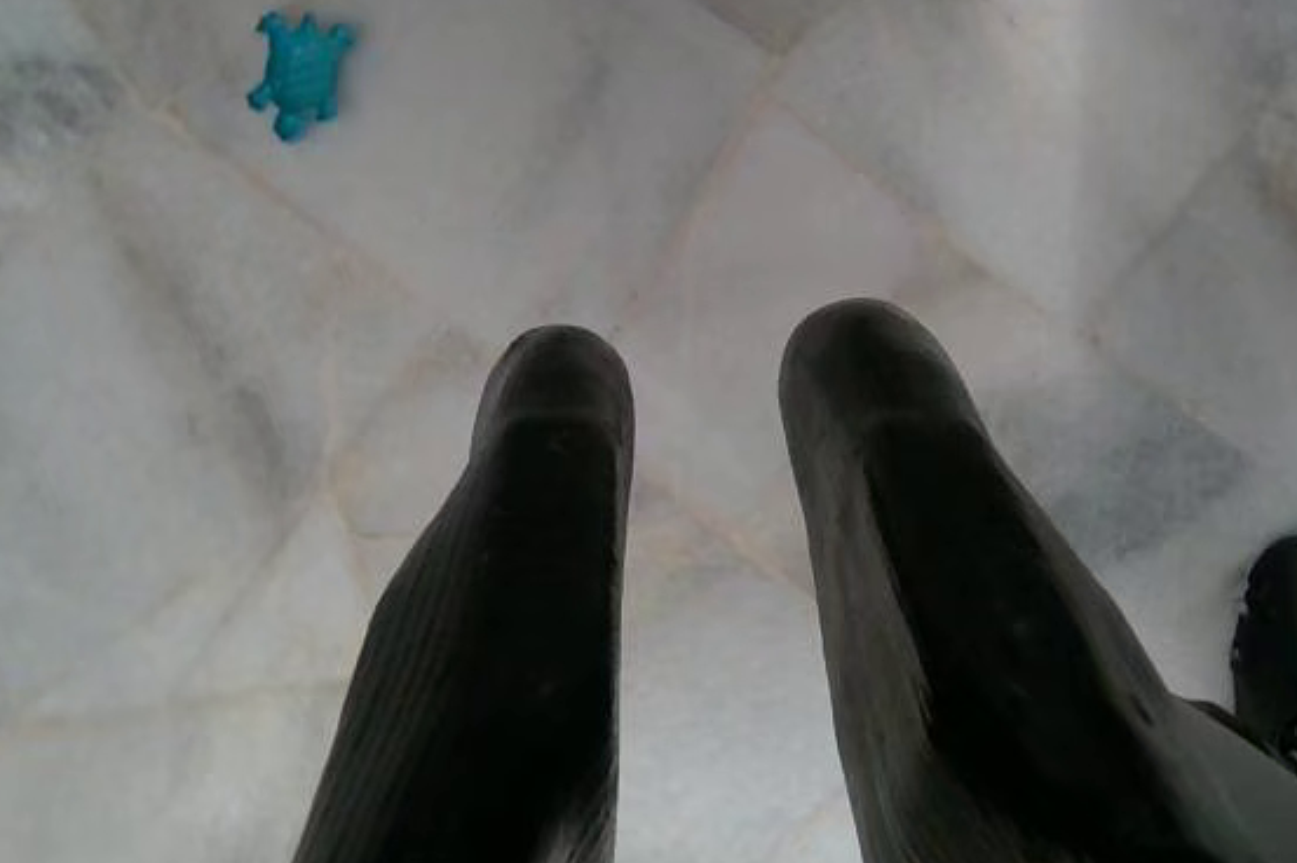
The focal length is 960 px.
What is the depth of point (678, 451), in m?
0.66
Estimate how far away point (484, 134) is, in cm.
68.8
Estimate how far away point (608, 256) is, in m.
0.67
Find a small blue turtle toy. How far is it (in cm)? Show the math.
Location: (301, 69)
Edges: (280, 138), (310, 15)
Size in the image = sqrt((310 - 280)**2 + (138 - 15)**2) = 127 px
Real size ~ 9.3 cm
Depth = focal length * real size / size in the image = 960 * 9.3 / 127 = 70.3 cm
